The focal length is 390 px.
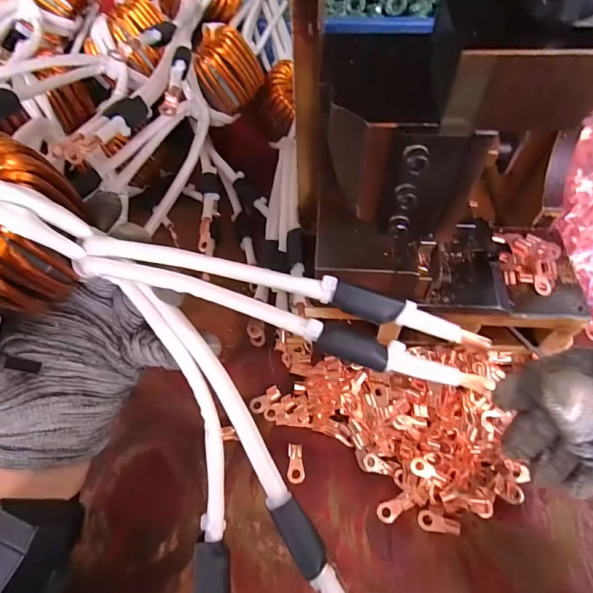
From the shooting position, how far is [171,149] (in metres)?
0.414

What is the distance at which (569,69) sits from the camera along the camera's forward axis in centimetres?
13.6

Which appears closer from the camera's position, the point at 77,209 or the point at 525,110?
the point at 525,110

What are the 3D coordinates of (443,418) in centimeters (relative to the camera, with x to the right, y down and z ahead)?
(10.4, 8.7, 27.7)

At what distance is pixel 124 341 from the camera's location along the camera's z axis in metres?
0.212

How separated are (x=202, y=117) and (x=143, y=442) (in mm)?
284

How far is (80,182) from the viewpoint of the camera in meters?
0.289

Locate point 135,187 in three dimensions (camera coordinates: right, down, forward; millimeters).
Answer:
(-162, -110, 395)

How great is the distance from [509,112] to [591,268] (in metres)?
0.241

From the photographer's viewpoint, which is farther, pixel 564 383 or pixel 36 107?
pixel 36 107

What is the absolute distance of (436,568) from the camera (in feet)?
0.791

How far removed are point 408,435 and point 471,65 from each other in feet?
0.744

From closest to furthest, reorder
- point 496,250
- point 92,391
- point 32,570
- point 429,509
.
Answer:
point 32,570, point 92,391, point 429,509, point 496,250

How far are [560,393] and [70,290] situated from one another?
0.740 feet

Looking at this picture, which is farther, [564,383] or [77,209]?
[77,209]

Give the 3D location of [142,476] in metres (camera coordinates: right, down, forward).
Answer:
(-0.110, 0.129, 0.280)

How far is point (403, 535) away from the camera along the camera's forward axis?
251mm

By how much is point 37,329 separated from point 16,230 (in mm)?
68

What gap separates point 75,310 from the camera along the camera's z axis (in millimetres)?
216

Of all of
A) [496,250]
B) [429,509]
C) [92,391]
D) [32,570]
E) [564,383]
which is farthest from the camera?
[496,250]

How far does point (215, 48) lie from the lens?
1.138 feet

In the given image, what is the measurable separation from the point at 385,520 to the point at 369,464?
3.5 cm

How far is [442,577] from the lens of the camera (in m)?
0.238
